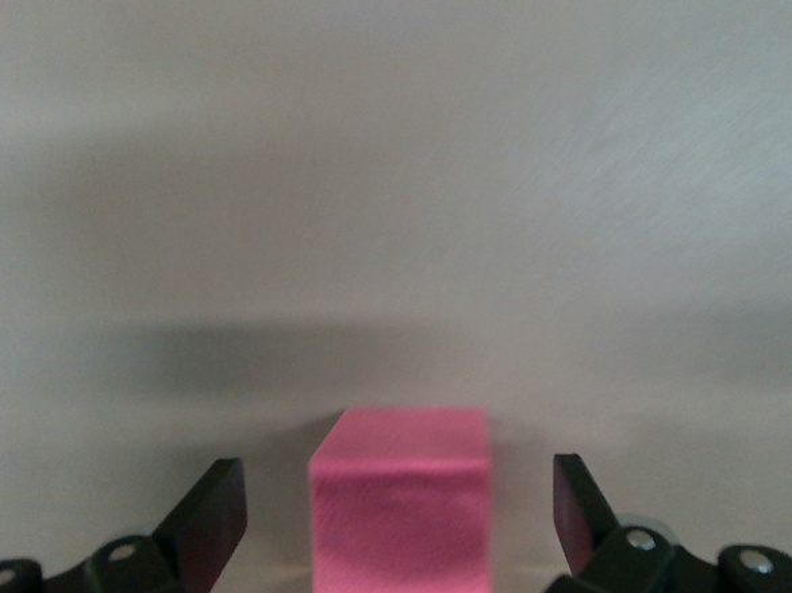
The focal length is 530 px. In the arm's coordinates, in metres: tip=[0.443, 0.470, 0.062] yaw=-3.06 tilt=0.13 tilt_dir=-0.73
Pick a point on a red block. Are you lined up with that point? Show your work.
Red block: at (399, 507)
Where the gripper would land: (401, 461)
Offset right in the image ≈ 0.000 m
Offset up in the image ≈ -0.014 m
Image right, in the arm's axes = (cos(yaw), sin(yaw)) = (cos(-3.06), sin(-3.06)) = (-0.997, -0.082)
Image up, in the arm's axes = (-sin(yaw), cos(yaw)) = (0.082, -0.997)
Move = offset right * image right + offset up * image up = 0.000 * (-0.997, -0.082) + (-0.014) * (0.082, -0.997) = (-0.001, 0.014) m
Target = tip + move = (0.443, 0.470) + (-0.001, 0.014) = (0.442, 0.484) m
Distance to move = sqrt((-0.001)^2 + 0.014^2) = 0.014 m
Lined up (within 0.02 m)? 0.014 < 0.02, so yes
